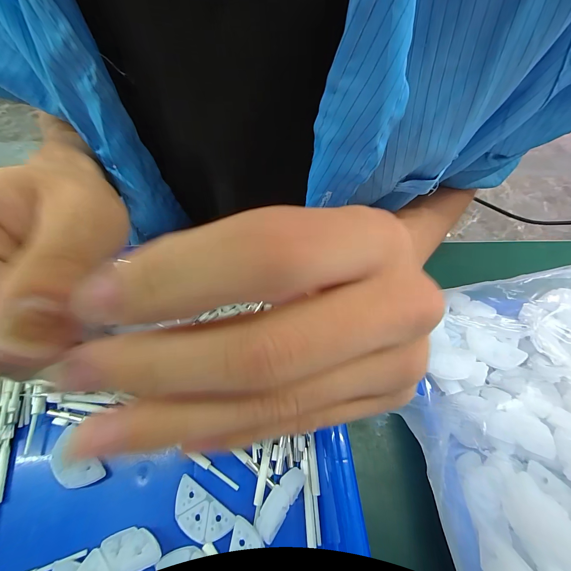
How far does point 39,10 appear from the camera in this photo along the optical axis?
12.2cm

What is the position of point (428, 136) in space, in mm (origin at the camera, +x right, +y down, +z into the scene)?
(78, -81, 147)

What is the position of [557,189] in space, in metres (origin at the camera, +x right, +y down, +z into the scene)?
(1.552, -0.548, 1.546)

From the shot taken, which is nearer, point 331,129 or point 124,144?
point 331,129

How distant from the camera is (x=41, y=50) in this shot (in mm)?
134

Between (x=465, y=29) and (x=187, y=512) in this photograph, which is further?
(x=187, y=512)

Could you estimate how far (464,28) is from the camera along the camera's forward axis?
11.6cm

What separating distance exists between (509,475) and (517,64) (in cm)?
21.7

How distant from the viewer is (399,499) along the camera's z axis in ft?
0.613

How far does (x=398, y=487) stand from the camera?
0.626ft

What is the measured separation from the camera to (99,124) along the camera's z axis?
0.163 m

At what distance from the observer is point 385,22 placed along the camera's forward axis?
0.097 metres

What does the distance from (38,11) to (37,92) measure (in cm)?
10.6

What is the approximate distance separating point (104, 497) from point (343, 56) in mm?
263

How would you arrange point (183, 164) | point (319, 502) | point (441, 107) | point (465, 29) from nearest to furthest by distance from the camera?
point (465, 29)
point (441, 107)
point (319, 502)
point (183, 164)

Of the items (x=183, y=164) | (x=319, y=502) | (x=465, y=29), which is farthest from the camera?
(x=183, y=164)

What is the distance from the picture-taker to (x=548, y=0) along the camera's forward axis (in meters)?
0.107

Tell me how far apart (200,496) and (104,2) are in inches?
10.32

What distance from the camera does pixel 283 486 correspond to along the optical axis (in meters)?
0.152

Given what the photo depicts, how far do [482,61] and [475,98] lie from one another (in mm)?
14

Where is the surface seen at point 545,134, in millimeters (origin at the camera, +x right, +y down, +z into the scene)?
(174, -101, 181)

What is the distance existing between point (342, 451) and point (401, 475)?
0.073 meters

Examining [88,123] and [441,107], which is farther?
[88,123]
